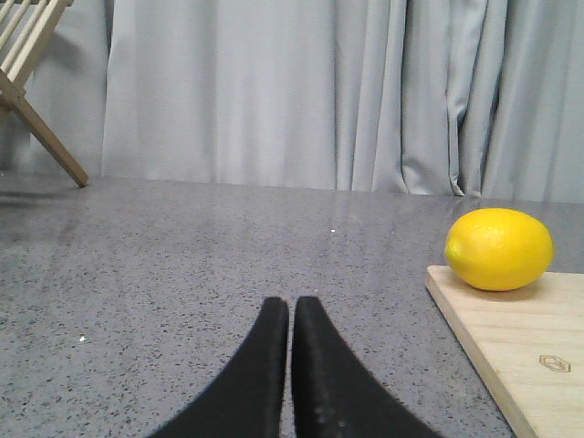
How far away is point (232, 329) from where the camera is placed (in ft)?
1.065

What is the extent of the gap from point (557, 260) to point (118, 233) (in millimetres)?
476

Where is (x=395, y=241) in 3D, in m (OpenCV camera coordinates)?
(0.118, 0.047, 0.517)

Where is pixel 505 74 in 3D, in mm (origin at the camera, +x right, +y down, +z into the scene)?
(320, -190, 681)

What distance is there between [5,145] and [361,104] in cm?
56.7

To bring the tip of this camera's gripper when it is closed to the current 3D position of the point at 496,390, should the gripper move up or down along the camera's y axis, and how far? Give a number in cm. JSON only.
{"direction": "down", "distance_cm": 7.6}

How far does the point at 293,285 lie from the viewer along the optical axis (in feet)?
1.304

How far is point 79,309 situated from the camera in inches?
13.45

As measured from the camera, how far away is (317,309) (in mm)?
103

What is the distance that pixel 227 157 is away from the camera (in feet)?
2.413

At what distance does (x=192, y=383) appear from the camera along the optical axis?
0.879 feet

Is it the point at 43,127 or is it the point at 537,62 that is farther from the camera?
the point at 537,62

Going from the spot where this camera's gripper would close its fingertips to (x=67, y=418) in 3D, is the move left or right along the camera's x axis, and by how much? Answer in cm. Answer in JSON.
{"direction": "left", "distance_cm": 11.7}

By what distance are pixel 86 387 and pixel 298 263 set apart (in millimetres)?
226

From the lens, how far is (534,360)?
0.275 meters

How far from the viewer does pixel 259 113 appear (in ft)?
2.356

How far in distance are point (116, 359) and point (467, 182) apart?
1.970 feet

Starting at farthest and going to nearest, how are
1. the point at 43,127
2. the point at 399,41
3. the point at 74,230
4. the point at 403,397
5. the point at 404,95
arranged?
1. the point at 404,95
2. the point at 399,41
3. the point at 43,127
4. the point at 74,230
5. the point at 403,397

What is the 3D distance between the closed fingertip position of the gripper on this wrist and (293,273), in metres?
0.306

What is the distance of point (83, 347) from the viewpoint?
297 mm

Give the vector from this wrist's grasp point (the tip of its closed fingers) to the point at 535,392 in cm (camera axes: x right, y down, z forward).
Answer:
(13.2, 7.1, 13.0)

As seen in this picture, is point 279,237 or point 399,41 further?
point 399,41

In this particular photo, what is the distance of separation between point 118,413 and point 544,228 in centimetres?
32.3

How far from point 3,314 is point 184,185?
1.292ft

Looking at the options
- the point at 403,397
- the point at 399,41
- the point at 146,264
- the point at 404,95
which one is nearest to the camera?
the point at 403,397

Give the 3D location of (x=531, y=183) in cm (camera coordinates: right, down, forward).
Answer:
(39.3, -2.8, 74.6)

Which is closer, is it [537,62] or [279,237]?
[279,237]
